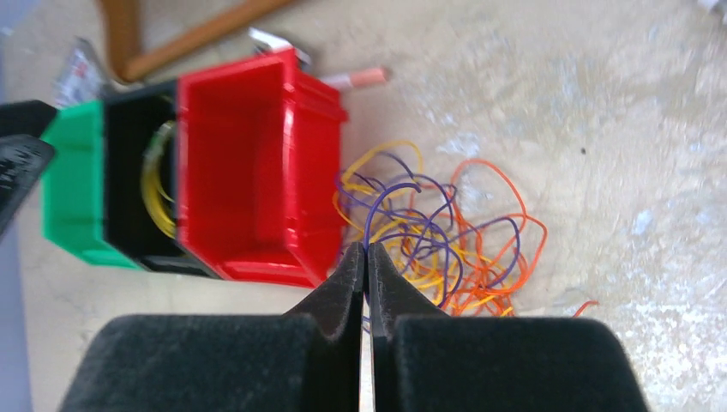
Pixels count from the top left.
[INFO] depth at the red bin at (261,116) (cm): 37
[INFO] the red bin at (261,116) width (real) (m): 0.13
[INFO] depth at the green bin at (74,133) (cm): 42
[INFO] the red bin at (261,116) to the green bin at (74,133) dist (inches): 9
